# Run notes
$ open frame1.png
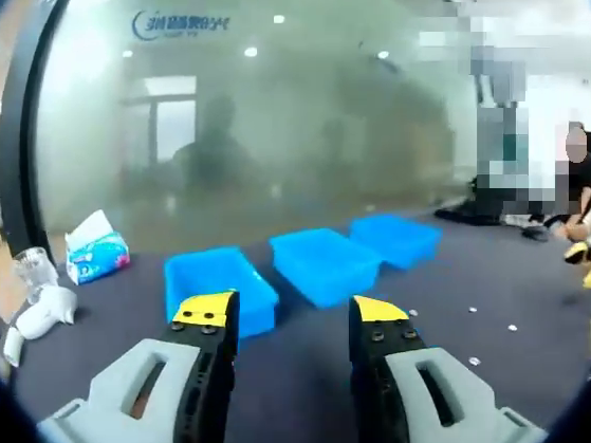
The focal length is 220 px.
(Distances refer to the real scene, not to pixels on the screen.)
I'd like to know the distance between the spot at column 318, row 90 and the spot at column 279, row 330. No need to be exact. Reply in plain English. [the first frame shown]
The actual distance between the spot at column 318, row 90 and the spot at column 279, row 330 is close to 550 mm.

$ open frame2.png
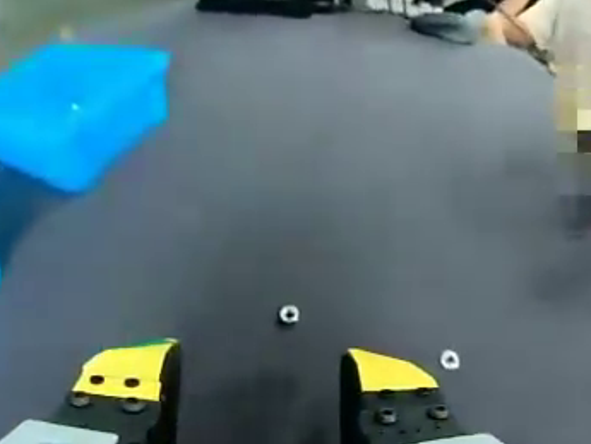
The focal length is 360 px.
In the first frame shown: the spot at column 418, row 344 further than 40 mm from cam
Yes

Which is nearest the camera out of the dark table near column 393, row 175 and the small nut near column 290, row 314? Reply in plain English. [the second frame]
Checking the dark table near column 393, row 175 against the small nut near column 290, row 314, the one with less depth is the small nut.

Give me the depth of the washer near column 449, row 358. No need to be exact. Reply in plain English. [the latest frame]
The picture puts the washer near column 449, row 358 at a depth of 145 mm.

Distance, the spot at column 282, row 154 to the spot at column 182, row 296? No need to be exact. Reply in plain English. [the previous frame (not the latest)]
The 3D distance between the spot at column 282, row 154 and the spot at column 182, row 296 comes to 392 mm.

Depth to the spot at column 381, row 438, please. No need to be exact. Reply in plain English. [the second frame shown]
Seen from the camera, the spot at column 381, row 438 lies at a depth of 66 mm.

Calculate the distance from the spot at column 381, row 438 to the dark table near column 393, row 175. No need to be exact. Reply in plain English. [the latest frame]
From the spot at column 381, row 438 to the dark table near column 393, row 175 it is 184 mm.

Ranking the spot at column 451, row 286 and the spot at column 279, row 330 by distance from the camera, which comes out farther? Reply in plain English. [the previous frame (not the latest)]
Of the spot at column 451, row 286 and the spot at column 279, row 330, the camera is farther from the spot at column 451, row 286.

